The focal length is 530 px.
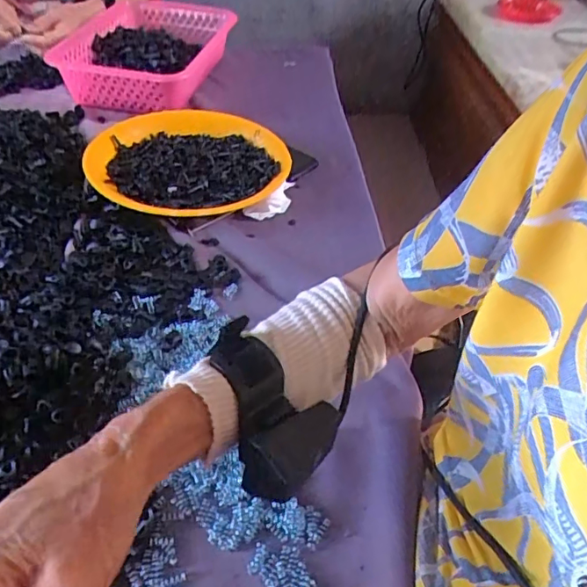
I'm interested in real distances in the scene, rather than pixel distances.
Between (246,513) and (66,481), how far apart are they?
18.5cm

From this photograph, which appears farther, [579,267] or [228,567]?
[228,567]

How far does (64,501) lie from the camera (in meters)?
0.212

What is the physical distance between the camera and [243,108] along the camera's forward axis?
88.2cm

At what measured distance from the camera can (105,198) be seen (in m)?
0.600

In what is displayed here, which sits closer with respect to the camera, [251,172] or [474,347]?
[474,347]

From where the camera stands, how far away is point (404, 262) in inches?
12.91

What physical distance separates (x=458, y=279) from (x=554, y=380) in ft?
0.244

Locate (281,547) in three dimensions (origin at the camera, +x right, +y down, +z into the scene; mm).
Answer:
(-8, 175, 362)

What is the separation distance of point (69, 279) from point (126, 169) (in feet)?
0.619

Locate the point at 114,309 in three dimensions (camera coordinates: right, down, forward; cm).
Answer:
(-16.9, 1.5, 49.7)

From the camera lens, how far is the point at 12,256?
0.536 metres

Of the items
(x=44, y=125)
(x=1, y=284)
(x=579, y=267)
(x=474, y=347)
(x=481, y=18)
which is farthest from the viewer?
(x=481, y=18)

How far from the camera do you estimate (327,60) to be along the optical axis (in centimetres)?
102.4

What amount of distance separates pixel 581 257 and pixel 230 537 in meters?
0.282

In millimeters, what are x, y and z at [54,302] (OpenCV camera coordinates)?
(-220, 8, 483)

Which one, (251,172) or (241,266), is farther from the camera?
(251,172)

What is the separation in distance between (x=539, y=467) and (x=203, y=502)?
0.747ft

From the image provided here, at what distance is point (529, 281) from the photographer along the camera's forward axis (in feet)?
0.903

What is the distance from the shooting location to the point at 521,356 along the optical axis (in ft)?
1.028

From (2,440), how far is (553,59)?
48.47 inches

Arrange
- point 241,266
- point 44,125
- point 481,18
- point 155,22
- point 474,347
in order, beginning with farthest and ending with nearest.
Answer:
point 481,18 > point 155,22 > point 44,125 > point 241,266 > point 474,347

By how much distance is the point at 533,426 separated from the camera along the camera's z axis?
0.296 m
